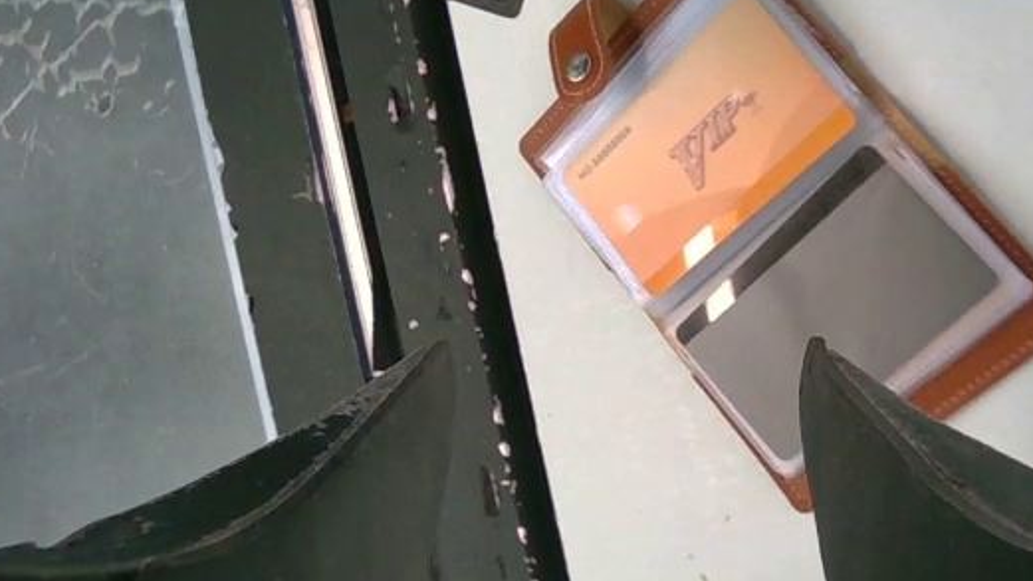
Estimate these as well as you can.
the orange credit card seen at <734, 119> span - 3.3 inches
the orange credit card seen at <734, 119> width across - 2.1 inches
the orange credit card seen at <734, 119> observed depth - 10.2 inches
